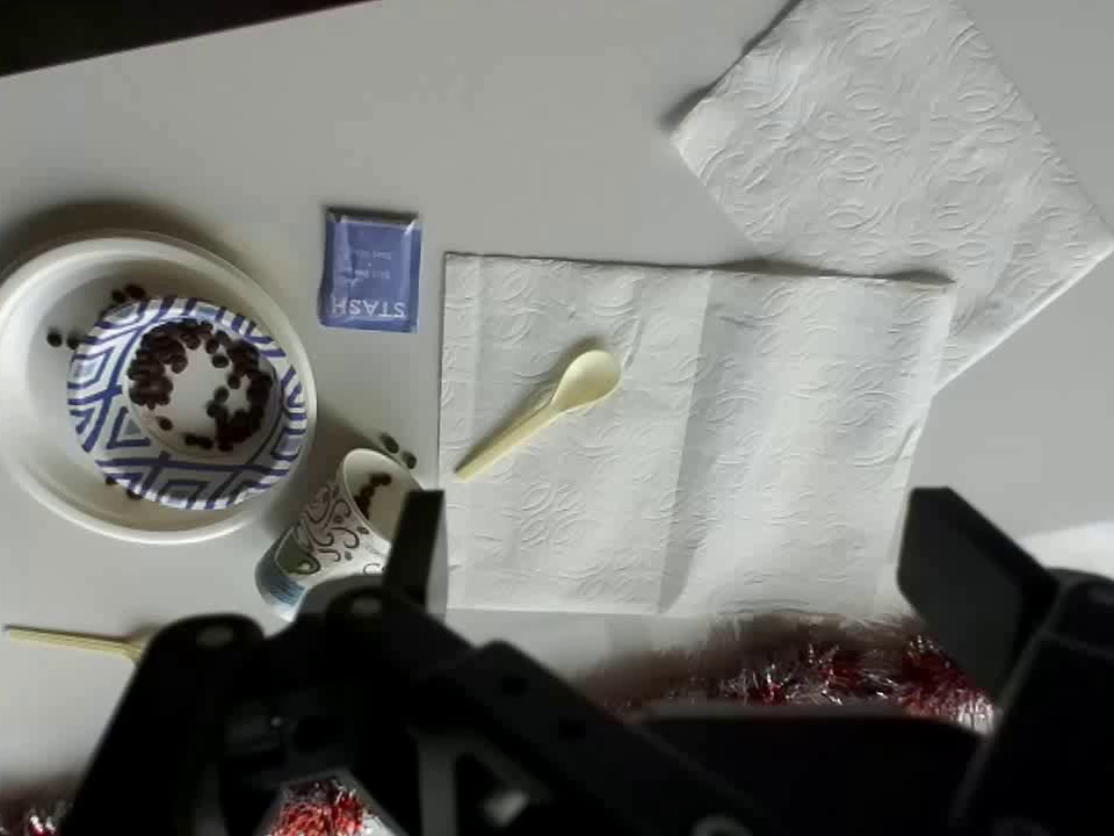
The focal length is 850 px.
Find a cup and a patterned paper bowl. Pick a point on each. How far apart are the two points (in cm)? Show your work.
Cup: pixel (333, 543), depth ≈ 56.5 cm
Patterned paper bowl: pixel (183, 477), depth ≈ 59.4 cm
Gap in the image plane ≈ 11.8 cm
Depth gap = 59.4 − 56.5 = 2.9 cm
Straight-line distance = √(gap in the image plane² + depth gap²) = √(11.8² + 2.9²) = 12.2 cm
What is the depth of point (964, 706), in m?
0.708
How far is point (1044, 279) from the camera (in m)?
0.591
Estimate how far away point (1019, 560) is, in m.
0.128
